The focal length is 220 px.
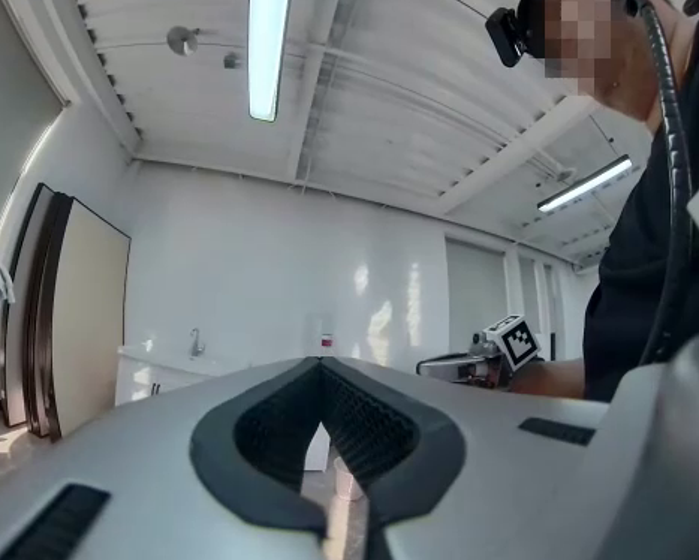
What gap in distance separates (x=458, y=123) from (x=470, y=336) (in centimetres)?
276.5

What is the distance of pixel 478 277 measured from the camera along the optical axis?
3433mm

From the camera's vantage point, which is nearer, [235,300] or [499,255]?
[235,300]

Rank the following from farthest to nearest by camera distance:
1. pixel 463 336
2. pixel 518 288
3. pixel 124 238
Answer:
pixel 518 288, pixel 463 336, pixel 124 238

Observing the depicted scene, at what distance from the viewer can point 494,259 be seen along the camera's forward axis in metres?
3.666

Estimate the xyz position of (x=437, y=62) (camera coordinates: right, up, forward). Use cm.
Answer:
(67.3, 145.2, 110.7)

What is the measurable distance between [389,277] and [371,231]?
0.595 metres

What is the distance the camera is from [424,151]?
203.8 cm

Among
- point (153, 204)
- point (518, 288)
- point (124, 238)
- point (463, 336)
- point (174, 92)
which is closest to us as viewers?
point (174, 92)

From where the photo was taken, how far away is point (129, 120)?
4.322ft

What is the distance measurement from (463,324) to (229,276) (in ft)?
10.161

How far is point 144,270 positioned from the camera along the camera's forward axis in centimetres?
172.8

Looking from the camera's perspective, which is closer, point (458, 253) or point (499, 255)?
point (458, 253)

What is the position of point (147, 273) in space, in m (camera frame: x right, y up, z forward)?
(-2.008, 0.009, 1.737)

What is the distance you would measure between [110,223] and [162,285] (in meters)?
0.784

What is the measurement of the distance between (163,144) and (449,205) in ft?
11.681

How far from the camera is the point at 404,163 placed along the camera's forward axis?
224.1 centimetres

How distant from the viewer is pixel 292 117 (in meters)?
1.640

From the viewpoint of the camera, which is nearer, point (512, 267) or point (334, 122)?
point (334, 122)

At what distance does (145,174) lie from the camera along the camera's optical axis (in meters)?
1.814

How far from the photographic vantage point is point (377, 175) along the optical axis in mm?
2473

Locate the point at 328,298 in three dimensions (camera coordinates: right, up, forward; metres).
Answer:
(-0.216, -0.199, 2.365)

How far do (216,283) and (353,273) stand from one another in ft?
4.780
